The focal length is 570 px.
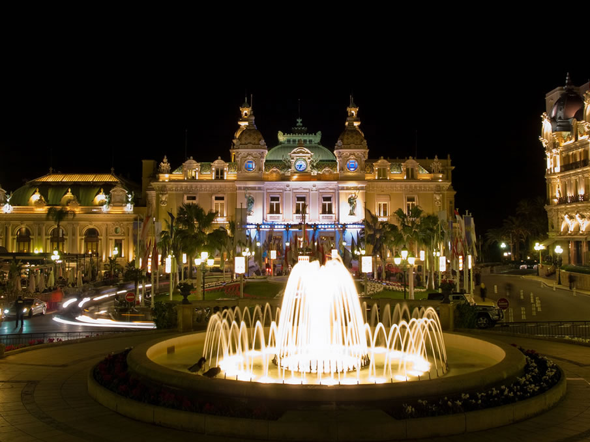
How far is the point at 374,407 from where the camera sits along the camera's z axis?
445 inches

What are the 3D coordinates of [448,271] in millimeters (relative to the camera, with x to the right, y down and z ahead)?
(16491, 5474, 60906)

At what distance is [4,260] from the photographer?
183 ft

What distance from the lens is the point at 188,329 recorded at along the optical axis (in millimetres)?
22422

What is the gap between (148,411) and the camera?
37.7 feet

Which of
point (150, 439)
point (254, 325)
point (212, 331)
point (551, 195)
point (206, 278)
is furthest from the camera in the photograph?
point (551, 195)

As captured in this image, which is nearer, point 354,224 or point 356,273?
point 356,273

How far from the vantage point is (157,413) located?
11375 mm

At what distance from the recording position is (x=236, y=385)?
11.6 m

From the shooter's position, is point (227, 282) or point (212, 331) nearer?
point (212, 331)

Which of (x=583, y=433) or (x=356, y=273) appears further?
(x=356, y=273)

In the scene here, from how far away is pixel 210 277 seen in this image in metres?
56.8

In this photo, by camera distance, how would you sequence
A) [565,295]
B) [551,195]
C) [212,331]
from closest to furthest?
1. [212,331]
2. [565,295]
3. [551,195]

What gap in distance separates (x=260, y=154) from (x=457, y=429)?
214 ft

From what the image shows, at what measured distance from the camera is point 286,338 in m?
20.5

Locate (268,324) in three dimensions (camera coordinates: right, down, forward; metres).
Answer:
(-1.12, 4.36, 23.81)

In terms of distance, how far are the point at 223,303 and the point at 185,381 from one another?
10.9 metres

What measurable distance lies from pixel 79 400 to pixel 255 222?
60231 mm

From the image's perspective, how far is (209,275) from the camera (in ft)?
194

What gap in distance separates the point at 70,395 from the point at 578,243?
60933mm

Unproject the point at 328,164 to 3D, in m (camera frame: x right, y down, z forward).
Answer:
(4.50, -7.68, 76.62)

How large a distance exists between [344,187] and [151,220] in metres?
36.2

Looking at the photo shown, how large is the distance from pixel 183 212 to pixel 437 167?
41.1 metres
